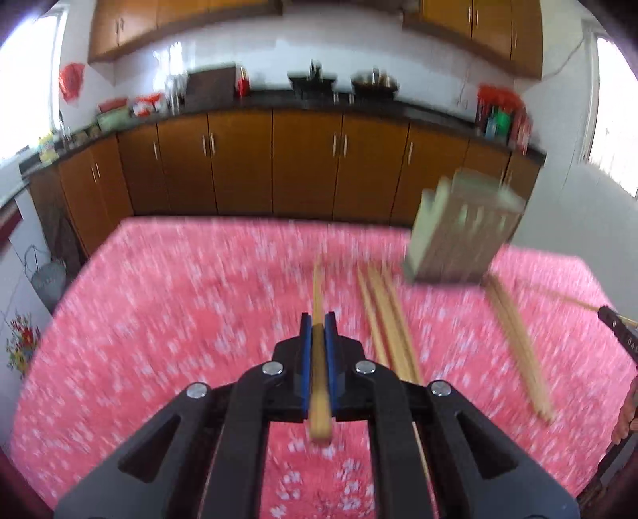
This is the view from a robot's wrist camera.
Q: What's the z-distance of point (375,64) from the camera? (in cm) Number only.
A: 135.9
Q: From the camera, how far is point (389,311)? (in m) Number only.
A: 0.273
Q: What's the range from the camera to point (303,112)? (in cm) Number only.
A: 115.4
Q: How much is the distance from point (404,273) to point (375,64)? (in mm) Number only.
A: 1829
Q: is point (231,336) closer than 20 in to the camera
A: yep
